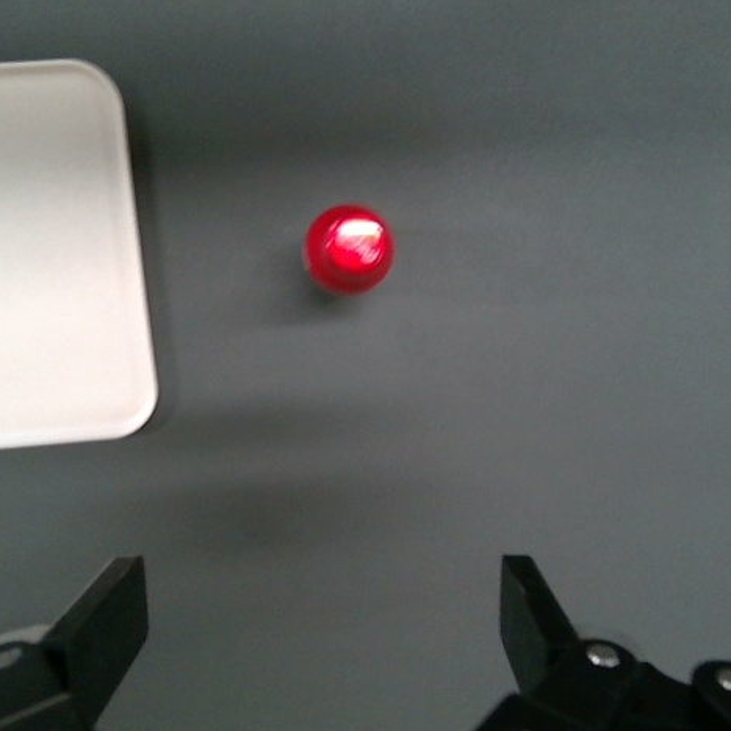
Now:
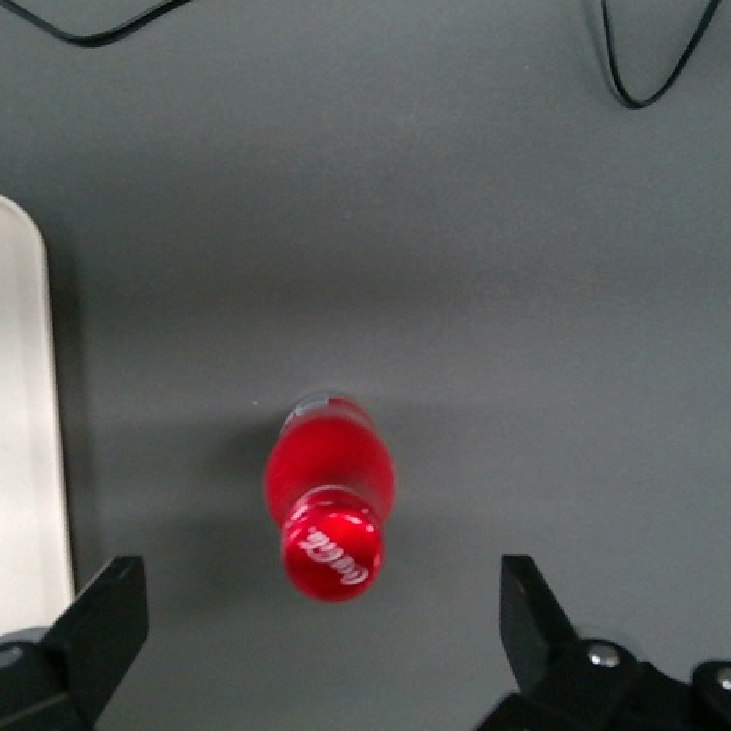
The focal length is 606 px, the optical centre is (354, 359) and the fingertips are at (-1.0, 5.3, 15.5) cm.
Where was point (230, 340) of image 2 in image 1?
[268, 185]
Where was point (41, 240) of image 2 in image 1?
[121, 99]
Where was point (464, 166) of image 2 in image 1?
[446, 38]
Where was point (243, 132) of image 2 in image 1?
[272, 12]
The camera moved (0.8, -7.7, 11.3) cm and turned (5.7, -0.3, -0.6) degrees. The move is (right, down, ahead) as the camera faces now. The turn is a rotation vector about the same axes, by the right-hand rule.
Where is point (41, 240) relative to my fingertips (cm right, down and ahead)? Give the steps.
In image 1: (121, 99)
Lens distortion: small
Without the rotation = (121, 99) rotated by (-5.7, 0.3, 0.6) degrees = (135, 166)
Shift in x = 135 - 41 = 94 px
Pixels from centre = 135 - 354 = -219 px
Depth = (focal length * move right - pixels from centre * move ahead) / shift = (606 * 0.8 - (-219) * 11.3) / 94 = (484.8 - (-2474.7)) / 94 = 2959.5 / 94 = 31.5 cm
Right of the camera ≈ -16.5 cm
Down from the camera ≈ -6.3 cm
From the fingertips = (right, down, depth) - fingertips = (-16.5, -6.3, 31.5) - (-1.0, 5.3, 15.5) = (-15.5, -11.6, 16.0) cm
Would the fingertips close on that exact spot? no
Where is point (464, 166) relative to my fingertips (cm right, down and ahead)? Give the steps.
In image 1: (446, 38)
Lens distortion: small
Without the rotation = (446, 38) rotated by (-5.7, 0.3, 0.6) degrees = (448, 112)
Shift in y = 112 - 166 = -54 px
Pixels from centre = 112 - 359 = -247 px
Depth = (focal length * move down - pixels from centre * move ahead) / shift = (606 * (-7.7) - (-247) * 11.3) / (-54) = (-4666.2 - (-2791.1)) / (-54) = -1875.1 / (-54) = 34.7 cm
Right of the camera = (x - centre x) * depth / focal length = (464 - 354) * 34.7 / 606 = 6.3 cm
Down from the camera = (y - centre y) * depth / focal length = (166 - 359) * 34.7 / 606 = -11.1 cm
From the fingertips = (right, down, depth) - fingertips = (6.3, -11.1, 34.7) - (-1.0, 5.3, 15.5) = (7.3, -16.4, 19.2) cm
Would the fingertips close on that exact spot? no
